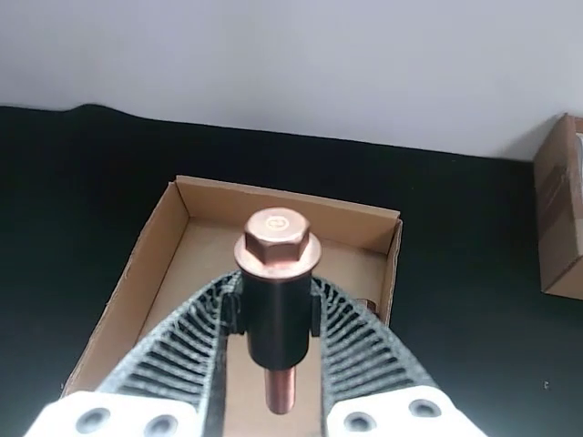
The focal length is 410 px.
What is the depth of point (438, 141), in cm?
34.9
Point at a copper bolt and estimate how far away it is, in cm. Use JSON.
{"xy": [280, 381], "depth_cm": 13.2}
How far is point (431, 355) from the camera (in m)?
0.258
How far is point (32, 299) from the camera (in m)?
0.298
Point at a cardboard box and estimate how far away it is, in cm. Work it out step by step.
Position in the image: (557, 159)
Edge pixels: (558, 121), (558, 294)
Size in pixels = 294 − 121 = 173 px
True size ≈ 12.7 cm
Distance from the camera = focal length × true size / size in pixels = 410 × 12.7 / 173 = 30.1 cm
